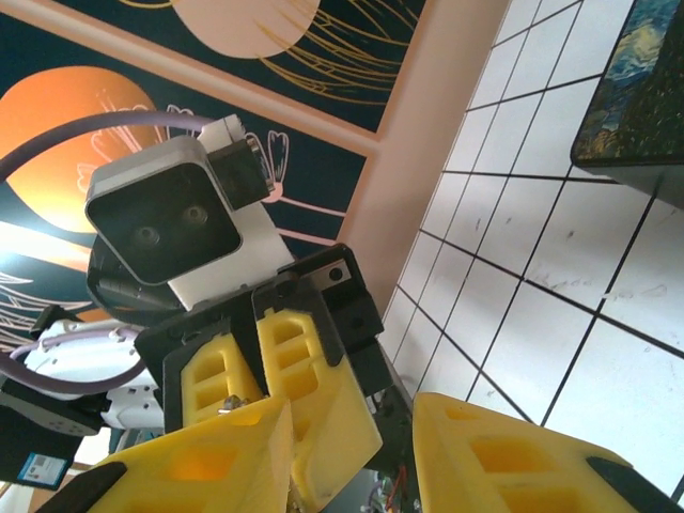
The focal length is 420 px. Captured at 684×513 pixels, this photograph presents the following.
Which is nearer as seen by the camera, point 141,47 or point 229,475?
point 229,475

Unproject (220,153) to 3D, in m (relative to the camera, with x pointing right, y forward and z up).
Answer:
(-0.043, 0.151, 0.039)

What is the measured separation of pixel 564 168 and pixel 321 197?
1.390ft

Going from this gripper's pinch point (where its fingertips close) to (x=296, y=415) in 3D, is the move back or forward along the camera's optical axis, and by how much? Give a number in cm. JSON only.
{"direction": "forward", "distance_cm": 2.6}

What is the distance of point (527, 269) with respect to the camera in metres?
0.399

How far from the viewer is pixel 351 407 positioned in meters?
0.120

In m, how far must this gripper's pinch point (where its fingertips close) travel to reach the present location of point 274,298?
0.075

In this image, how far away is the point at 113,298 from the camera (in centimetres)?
24.3

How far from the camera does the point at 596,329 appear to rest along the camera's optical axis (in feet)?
0.995

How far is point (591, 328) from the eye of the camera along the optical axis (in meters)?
0.308

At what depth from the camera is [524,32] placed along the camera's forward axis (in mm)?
559

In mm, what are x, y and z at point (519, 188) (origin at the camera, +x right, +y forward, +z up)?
(192, 453, 78)

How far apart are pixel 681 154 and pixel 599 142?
55mm

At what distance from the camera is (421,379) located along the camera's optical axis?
0.531 metres

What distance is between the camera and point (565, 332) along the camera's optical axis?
0.331m

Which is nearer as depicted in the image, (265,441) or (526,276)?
(265,441)

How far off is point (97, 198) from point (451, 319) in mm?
436

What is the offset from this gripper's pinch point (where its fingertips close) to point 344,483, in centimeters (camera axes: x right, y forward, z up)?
(-0.1, 2.1, -2.6)

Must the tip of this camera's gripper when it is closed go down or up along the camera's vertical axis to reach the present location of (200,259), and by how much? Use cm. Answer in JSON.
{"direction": "up", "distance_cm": 3.5}

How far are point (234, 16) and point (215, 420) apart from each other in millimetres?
728

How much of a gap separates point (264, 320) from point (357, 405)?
49mm

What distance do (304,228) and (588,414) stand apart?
0.541 metres

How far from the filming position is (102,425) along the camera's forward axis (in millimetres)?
440

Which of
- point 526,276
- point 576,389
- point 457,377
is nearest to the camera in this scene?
point 576,389

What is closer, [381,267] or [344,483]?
[344,483]

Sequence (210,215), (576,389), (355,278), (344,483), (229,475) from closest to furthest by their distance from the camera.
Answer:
1. (229,475)
2. (344,483)
3. (210,215)
4. (355,278)
5. (576,389)

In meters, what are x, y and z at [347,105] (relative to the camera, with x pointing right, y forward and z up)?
(0.010, 0.711, 0.263)
